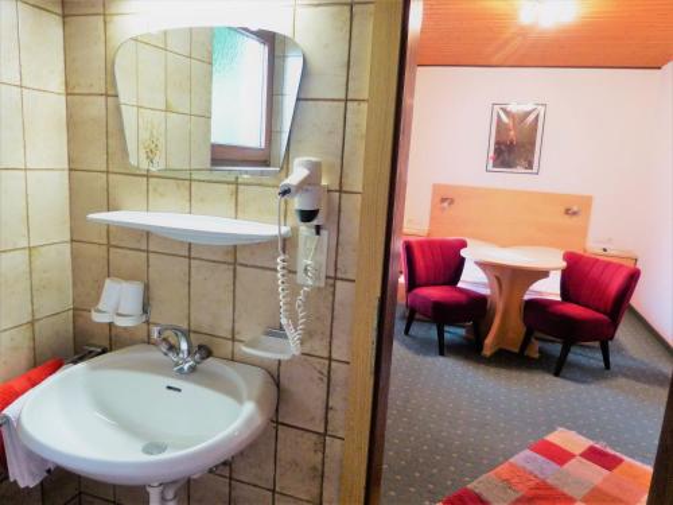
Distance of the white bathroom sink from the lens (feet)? 6.0ft
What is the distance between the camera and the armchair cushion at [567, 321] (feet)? 12.4ft
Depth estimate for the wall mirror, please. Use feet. 5.9ft
